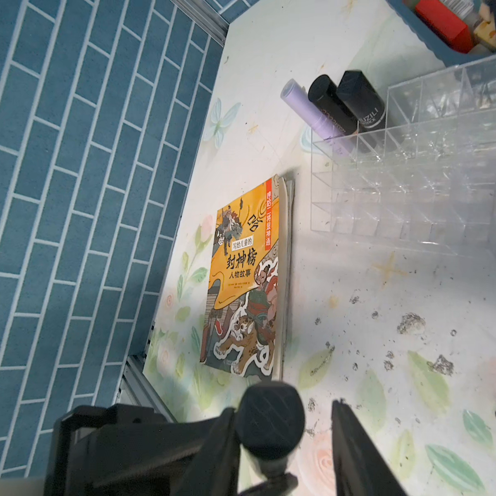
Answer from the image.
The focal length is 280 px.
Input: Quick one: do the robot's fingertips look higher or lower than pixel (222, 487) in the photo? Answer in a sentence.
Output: In the photo, the robot's fingertips appear higher than pixel (222, 487).
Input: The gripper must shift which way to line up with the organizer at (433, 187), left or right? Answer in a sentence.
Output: In this image, the organizer at (433, 187) sits on the gripper's right.
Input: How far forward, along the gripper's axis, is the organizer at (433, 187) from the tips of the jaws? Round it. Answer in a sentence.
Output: For the fingertips to be even with the organizer at (433, 187), the arm must advance 18 cm.
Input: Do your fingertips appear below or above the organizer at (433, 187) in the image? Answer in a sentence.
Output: The fingertips appear below the organizer at (433, 187) in the image.
